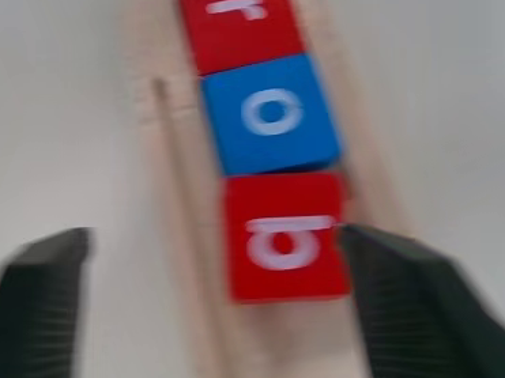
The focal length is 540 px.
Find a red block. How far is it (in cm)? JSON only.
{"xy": [238, 15], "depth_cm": 16.1}
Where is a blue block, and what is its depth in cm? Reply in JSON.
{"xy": [271, 121], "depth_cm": 14.8}
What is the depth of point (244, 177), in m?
0.14
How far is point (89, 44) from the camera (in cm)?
17.1
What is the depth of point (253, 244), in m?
0.13
